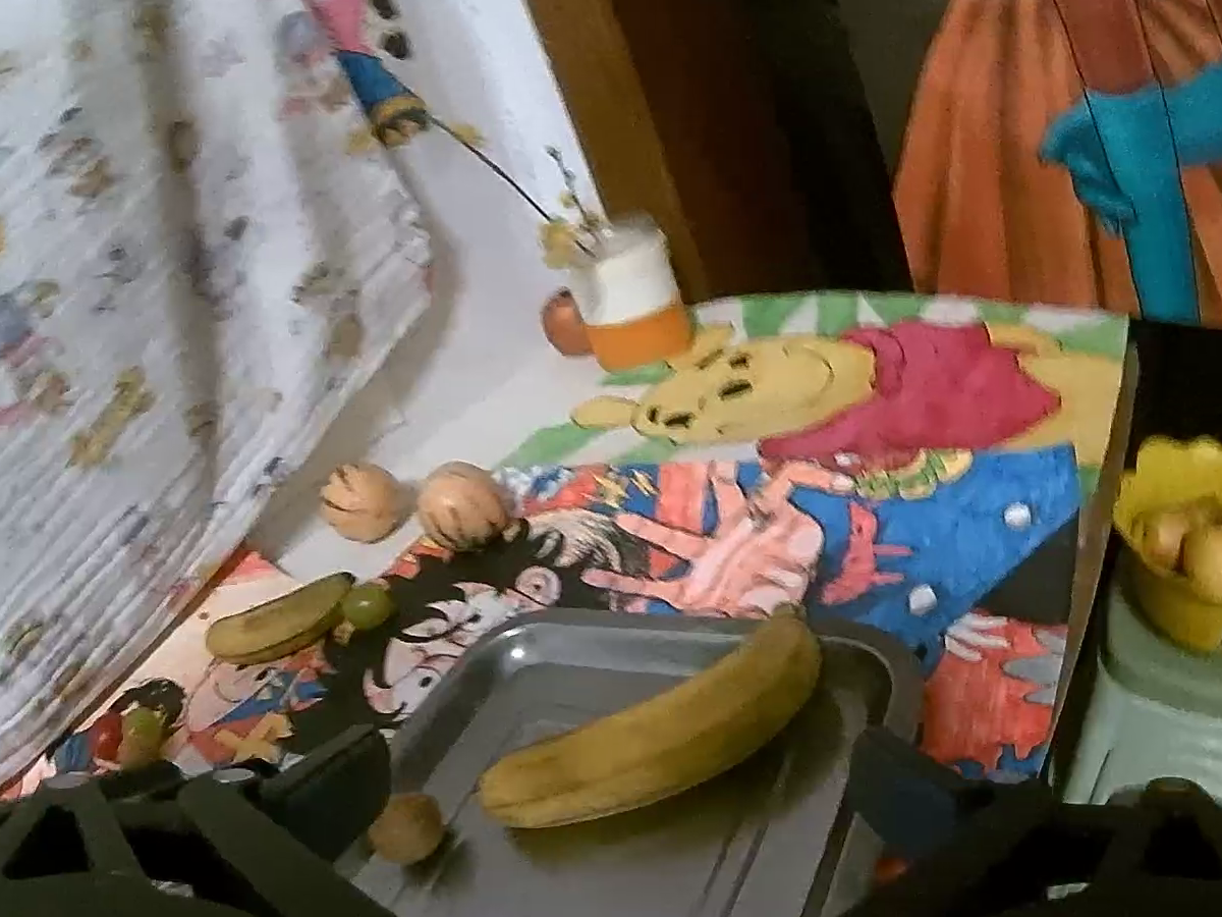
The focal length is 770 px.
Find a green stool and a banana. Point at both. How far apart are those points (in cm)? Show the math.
Green stool: pixel (1204, 737), depth ~ 46.1 cm
Banana: pixel (664, 737), depth ~ 23.4 cm
Offset in the image plane ~ 45.9 cm
Depth offset = 46.1 - 23.4 = 22.7 cm
Straight-line distance = sqrt(offset in the image plane**2 + depth offset**2) = sqrt(45.9**2 + 22.7**2) = 51.2 cm
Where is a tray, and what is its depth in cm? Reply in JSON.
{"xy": [613, 879], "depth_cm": 23.2}
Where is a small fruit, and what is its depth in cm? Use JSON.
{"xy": [406, 828], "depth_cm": 25.3}
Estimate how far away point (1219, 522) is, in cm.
45.4
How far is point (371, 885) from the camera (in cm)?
25.7
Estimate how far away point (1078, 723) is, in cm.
56.8
